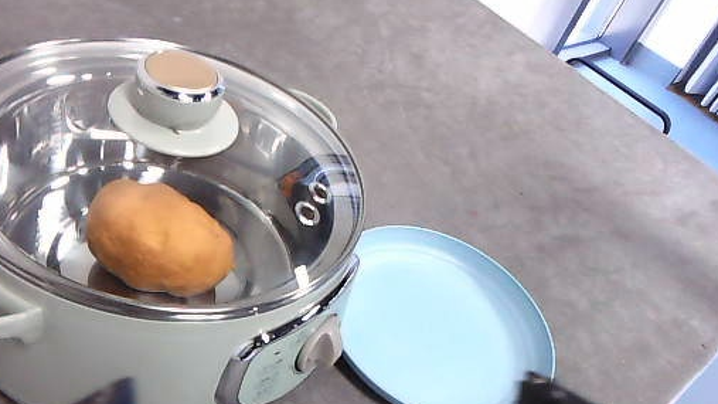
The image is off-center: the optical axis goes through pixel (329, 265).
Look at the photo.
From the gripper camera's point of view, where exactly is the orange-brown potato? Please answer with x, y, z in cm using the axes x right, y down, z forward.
(-10.3, -1.7, 37.6)

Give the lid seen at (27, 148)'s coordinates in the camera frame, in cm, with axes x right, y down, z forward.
(-18.4, -7.2, 39.4)

